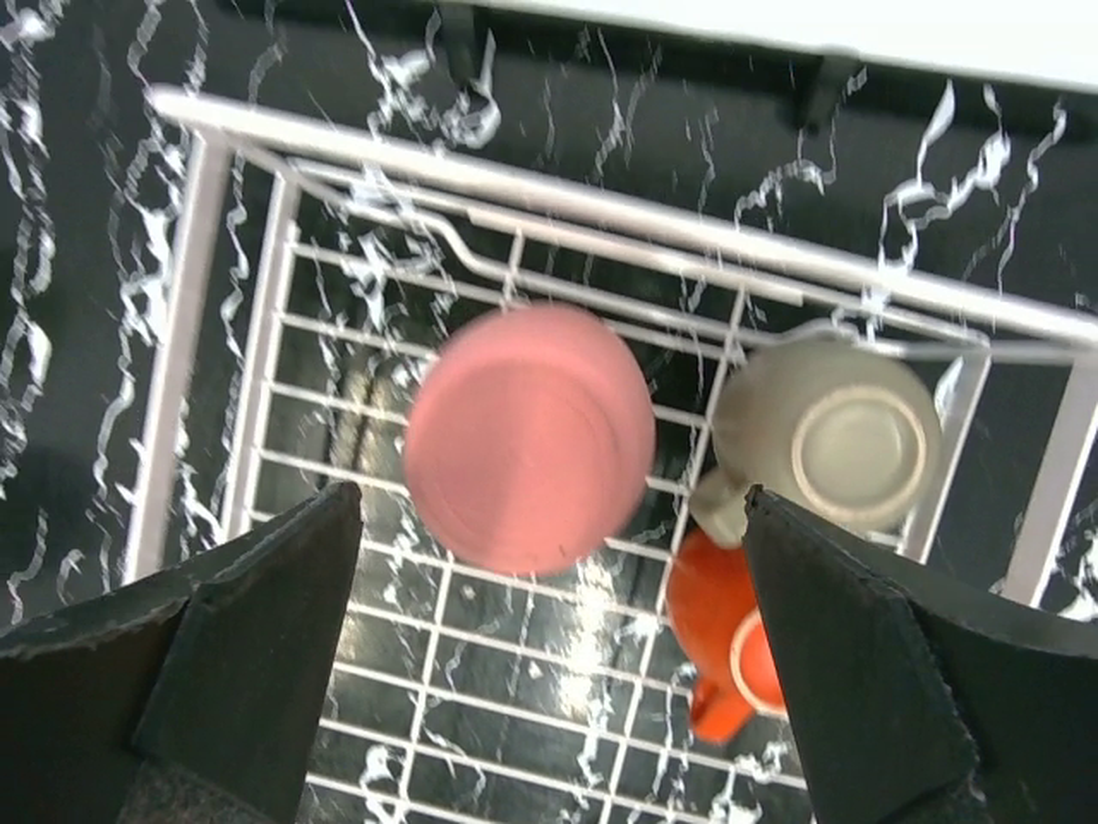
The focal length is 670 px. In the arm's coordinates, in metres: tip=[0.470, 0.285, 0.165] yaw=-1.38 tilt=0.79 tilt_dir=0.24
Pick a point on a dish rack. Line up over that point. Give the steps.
Dish rack: pixel (421, 193)
Spot straight below the gripper: (547, 506)
Error right in the image ≈ -0.062 m
Error up in the image ≈ 0.103 m
Image right, in the arm's axes = (cos(yaw), sin(yaw)) = (cos(-1.38), sin(-1.38)) = (0.190, -0.982)
Image up, in the arm's axes = (-sin(yaw), cos(yaw)) = (0.982, 0.190)
Move = error right × image right + error up × image up = -0.062 × (0.190, -0.982) + 0.103 × (0.982, 0.190) = (0.089, 0.080) m
New position = tip + move = (0.470, 0.285) + (0.089, 0.080) = (0.559, 0.365) m
Distance to move = √(0.089² + 0.080²) = 0.120 m
Already lined up (within 0.02 m)? 0.120 ≥ 0.02, so no
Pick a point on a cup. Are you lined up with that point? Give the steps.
Cup: pixel (826, 421)
Spot straight below the gripper: (547, 506)
Error right in the image ≈ 0.078 m
Error up in the image ≈ 0.013 m
Image right, in the arm's axes = (cos(yaw), sin(yaw)) = (cos(-1.38), sin(-1.38)) = (0.190, -0.982)
Image up, in the arm's axes = (-sin(yaw), cos(yaw)) = (0.982, 0.190)
Move = error right × image right + error up × image up = 0.078 × (0.190, -0.982) + 0.013 × (0.982, 0.190) = (0.028, -0.074) m
New position = tip + move = (0.470, 0.285) + (0.028, -0.074) = (0.498, 0.211) m
Distance to move = √(0.028² + (-0.074)²) = 0.079 m
Lined up (within 0.02 m)? 0.079 ≥ 0.02, so no
